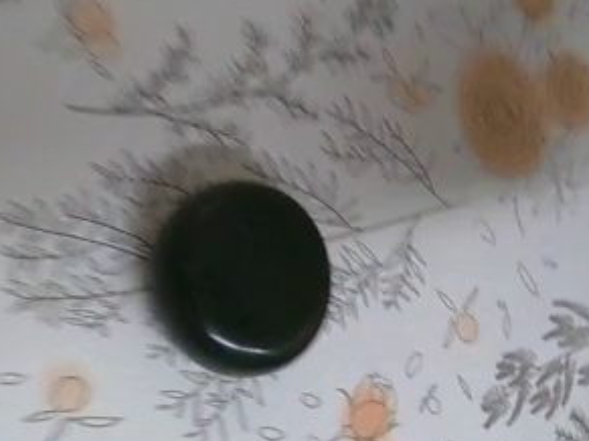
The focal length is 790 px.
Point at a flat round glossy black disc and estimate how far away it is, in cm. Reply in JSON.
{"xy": [241, 274], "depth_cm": 18.9}
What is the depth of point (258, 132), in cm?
22.4
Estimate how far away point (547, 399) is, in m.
0.263
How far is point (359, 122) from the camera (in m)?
0.243
